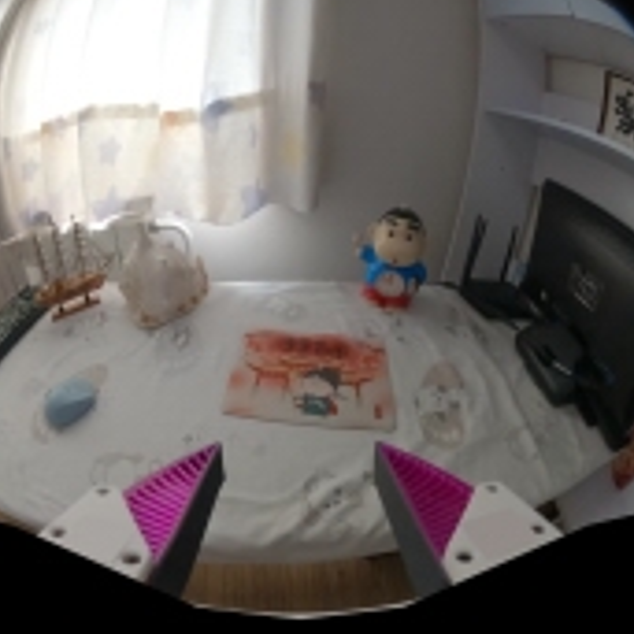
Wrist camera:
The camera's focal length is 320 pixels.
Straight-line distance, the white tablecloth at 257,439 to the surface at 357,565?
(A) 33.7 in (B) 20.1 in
A
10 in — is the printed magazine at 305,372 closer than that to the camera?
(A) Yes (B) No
B
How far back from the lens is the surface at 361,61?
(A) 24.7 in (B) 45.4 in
A
